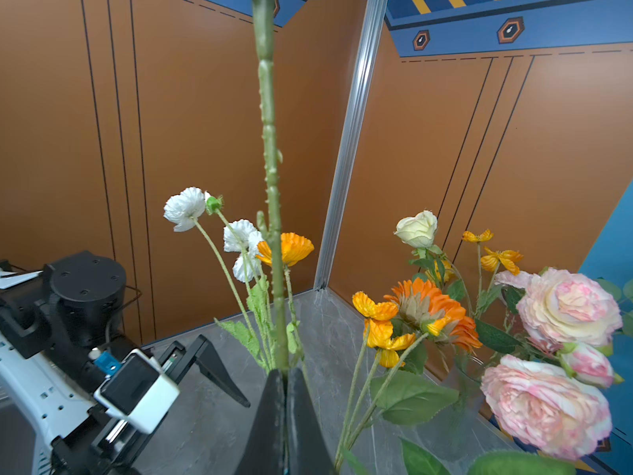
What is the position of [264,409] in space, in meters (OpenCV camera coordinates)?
(-0.015, 0.044, 0.073)

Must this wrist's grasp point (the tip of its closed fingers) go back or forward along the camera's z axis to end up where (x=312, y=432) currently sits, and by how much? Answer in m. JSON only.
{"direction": "back", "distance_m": 0.028}

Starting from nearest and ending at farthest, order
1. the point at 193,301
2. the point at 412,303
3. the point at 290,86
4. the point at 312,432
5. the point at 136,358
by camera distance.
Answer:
the point at 312,432 → the point at 136,358 → the point at 412,303 → the point at 290,86 → the point at 193,301

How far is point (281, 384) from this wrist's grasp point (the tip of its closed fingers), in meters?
0.012

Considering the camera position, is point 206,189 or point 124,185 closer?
point 124,185

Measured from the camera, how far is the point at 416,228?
49.6 centimetres

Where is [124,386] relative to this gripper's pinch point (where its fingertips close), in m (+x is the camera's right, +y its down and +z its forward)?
(-0.123, 0.049, 0.080)

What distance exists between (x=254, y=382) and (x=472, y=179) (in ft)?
2.295

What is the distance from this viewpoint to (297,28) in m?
0.659

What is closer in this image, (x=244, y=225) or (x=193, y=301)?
(x=244, y=225)

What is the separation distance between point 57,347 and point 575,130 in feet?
2.788

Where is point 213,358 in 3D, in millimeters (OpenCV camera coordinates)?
(-111, 121, 278)

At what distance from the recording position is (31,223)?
0.458 metres

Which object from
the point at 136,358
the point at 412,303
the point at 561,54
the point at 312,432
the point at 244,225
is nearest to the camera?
the point at 312,432

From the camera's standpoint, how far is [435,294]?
0.301 meters

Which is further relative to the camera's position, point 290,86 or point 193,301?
point 193,301

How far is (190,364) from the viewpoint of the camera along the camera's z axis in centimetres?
27.1

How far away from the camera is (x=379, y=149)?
33.51 inches

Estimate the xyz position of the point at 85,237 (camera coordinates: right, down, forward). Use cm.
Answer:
(-50.1, 0.0, 52.6)

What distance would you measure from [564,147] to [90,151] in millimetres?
923

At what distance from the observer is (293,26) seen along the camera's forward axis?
0.649 metres

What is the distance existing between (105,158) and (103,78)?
14.1 cm

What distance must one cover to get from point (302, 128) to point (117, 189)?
1.661ft

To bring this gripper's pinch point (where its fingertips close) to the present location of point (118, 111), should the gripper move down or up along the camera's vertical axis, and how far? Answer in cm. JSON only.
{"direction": "up", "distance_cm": 28.3}

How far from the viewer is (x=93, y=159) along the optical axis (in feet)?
1.594

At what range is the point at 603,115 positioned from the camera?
0.521 metres

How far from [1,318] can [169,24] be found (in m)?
0.532
